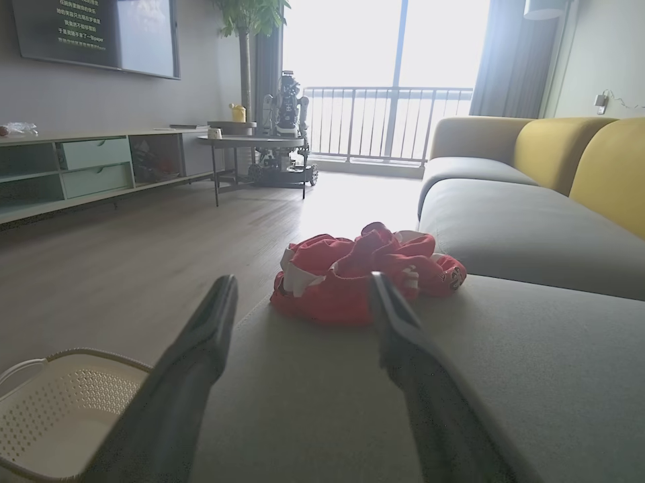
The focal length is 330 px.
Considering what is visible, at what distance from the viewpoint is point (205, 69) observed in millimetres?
2839

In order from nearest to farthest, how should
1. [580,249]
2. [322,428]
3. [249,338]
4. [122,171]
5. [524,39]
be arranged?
[322,428] < [249,338] < [580,249] < [122,171] < [524,39]

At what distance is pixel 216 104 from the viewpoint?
3024 mm

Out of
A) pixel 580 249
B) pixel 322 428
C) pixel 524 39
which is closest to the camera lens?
pixel 322 428

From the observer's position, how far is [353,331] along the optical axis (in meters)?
0.394

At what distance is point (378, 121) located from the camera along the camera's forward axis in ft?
12.056

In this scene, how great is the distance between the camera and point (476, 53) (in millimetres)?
3235

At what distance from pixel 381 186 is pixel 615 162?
1959 millimetres

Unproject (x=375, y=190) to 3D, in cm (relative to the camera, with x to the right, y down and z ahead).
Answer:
(44.7, -43.8, 287.4)

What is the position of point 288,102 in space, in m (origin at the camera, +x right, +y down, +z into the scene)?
(-0.291, -1.181, 2.741)

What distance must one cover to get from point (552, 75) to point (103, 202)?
366.3 cm

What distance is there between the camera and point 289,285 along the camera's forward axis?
1.365 feet

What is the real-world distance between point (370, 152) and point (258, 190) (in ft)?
5.281

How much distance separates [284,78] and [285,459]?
2.924 meters

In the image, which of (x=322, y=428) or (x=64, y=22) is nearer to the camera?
(x=322, y=428)

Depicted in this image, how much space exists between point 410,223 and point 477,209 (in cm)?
103.4

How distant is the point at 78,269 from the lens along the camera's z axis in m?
1.284

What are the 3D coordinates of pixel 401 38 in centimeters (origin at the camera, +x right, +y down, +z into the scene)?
(80.9, -209.4, 336.4)

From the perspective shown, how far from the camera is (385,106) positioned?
361.3 centimetres

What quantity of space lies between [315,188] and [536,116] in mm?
2141

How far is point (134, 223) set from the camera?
72.52 inches

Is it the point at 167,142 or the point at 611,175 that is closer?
the point at 611,175

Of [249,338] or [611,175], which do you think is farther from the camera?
[611,175]
